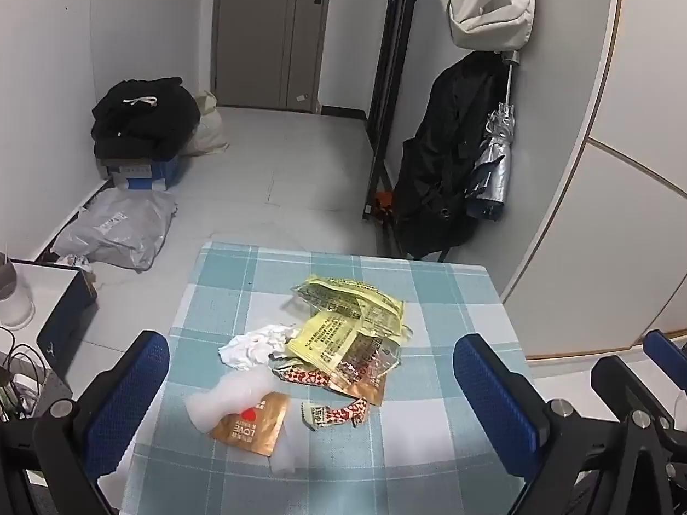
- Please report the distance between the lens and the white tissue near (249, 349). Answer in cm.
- Close to 32.3 cm.
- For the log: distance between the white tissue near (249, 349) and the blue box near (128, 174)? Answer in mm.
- I'd say 1280 mm.
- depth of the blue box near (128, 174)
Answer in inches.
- Estimated at 51.2 in.
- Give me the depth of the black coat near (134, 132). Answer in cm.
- Maybe 107.0 cm.
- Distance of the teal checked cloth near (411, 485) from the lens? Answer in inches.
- It's roughly 9.5 in from the lens.
